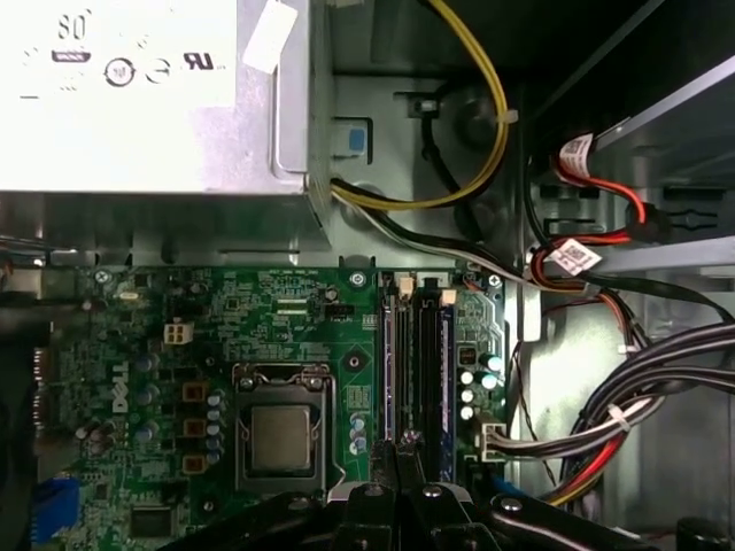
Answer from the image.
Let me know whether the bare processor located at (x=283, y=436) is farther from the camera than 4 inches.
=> Yes
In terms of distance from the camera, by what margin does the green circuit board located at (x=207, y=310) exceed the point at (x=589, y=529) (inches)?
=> About 5.6 inches
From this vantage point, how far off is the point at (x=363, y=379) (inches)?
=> About 9.4 inches
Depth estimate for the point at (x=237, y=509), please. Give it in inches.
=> About 9.3 inches
